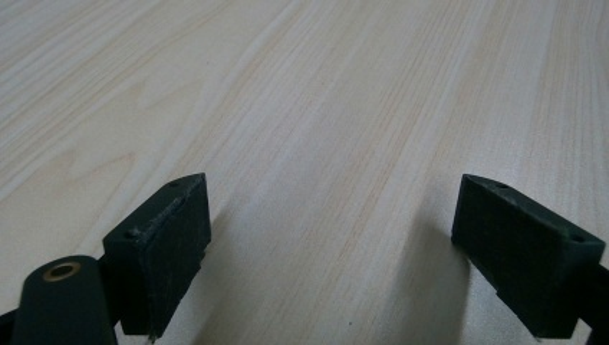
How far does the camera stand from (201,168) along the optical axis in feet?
0.382

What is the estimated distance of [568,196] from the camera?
11.3cm

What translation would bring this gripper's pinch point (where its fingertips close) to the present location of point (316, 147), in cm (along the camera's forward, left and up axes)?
(0.8, 0.5, 1.7)

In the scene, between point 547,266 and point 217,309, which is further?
point 217,309

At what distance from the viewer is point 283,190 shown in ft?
0.369

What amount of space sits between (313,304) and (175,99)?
0.321ft

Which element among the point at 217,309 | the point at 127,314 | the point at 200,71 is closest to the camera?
the point at 127,314

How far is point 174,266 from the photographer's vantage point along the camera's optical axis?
0.071 metres

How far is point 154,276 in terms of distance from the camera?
6.3 cm

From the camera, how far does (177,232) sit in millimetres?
72

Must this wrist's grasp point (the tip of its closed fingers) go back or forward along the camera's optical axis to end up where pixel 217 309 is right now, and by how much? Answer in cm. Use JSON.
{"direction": "back", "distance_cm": 1.9}

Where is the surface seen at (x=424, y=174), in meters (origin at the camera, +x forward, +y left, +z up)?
(0.116, -0.045, -0.001)

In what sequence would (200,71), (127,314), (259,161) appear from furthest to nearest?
(200,71), (259,161), (127,314)

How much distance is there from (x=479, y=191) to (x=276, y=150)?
2.76 inches

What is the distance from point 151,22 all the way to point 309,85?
3.50 inches

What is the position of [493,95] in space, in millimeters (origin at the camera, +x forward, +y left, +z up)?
(134, -82, 33)

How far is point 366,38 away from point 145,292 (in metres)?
0.140

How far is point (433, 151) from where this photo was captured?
0.121m

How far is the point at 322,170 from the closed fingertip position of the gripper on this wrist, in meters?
0.009

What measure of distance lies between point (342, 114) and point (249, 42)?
60 millimetres

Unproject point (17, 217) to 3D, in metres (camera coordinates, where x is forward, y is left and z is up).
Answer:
(0.107, 0.099, -0.016)

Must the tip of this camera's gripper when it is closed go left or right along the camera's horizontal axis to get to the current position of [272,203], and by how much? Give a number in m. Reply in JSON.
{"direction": "left", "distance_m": 0.021}

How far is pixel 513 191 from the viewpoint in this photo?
77 millimetres

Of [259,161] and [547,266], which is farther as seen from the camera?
[259,161]

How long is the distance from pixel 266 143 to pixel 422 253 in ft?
0.226

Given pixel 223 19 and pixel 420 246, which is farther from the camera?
pixel 223 19

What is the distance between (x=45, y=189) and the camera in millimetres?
112
